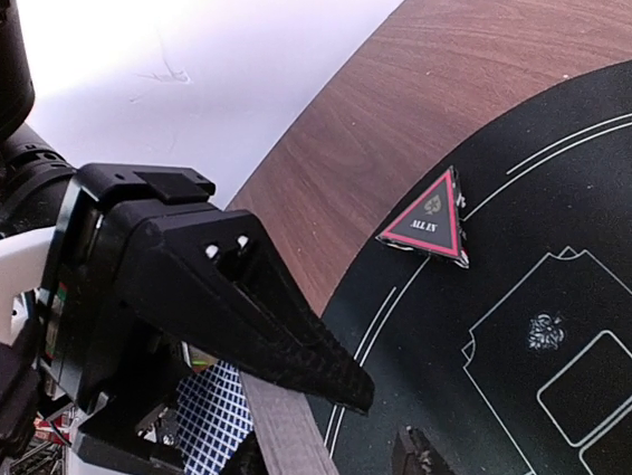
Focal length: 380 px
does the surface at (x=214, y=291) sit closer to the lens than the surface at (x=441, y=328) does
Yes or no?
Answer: Yes.
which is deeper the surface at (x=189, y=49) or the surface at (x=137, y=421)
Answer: The surface at (x=189, y=49), I'd say.
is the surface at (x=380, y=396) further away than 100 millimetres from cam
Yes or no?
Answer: Yes.
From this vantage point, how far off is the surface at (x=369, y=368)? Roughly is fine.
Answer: It's about 218 millimetres away.
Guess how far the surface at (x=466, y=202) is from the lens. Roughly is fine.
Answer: About 220 millimetres.
